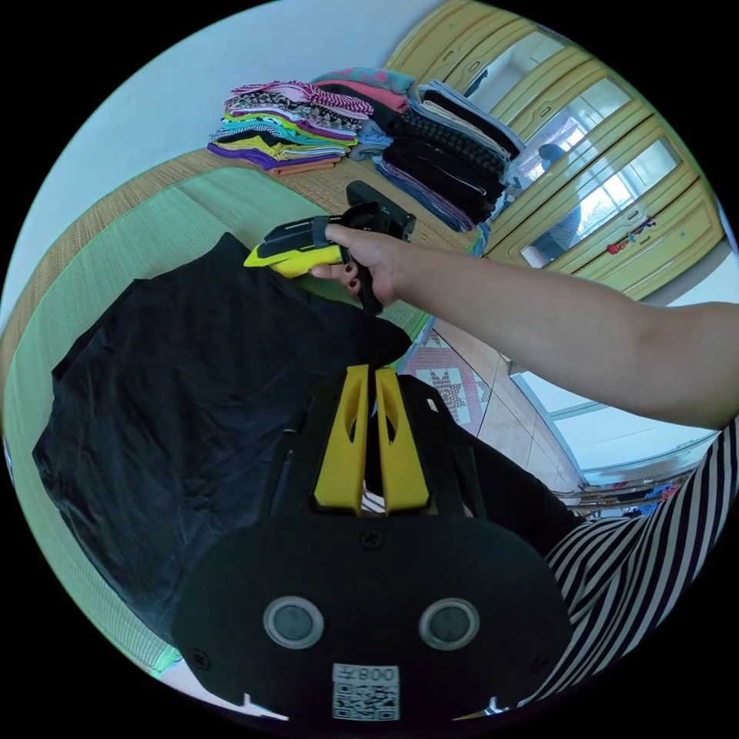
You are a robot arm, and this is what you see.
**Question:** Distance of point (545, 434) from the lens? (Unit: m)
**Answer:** Around 1.839 metres.

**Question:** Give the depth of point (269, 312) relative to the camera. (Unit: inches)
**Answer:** Around 12.4 inches.

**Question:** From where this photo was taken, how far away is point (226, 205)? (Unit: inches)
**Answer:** Around 14.2 inches.

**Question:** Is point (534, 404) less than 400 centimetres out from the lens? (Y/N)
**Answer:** Y.

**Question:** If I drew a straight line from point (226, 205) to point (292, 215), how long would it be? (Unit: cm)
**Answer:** Around 18.3 centimetres.

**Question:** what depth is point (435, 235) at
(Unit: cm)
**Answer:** Around 65.8 centimetres.

